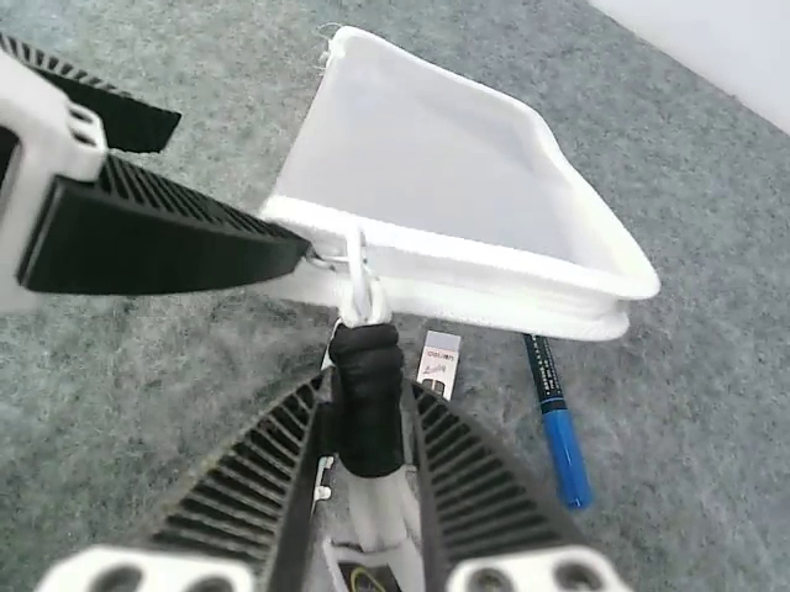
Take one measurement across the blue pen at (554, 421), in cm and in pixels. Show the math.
Real size ≈ 1.3 cm
Opposite edges: (542, 424), (572, 417)
Size in pixels = √((572 - 542)² + (424 - 417)²) = 31 px
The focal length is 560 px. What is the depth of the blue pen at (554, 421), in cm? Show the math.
Depth = focal length × real size / size in pixels = 560 × 1.3 / 31 = 23.5 cm
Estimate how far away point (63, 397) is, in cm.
22.9
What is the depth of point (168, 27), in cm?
33.9
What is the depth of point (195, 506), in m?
0.085
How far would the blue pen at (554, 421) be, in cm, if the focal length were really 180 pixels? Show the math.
Depth = focal length × real size / size in pixels = 180 × 1.3 / 31 = 7.5 cm
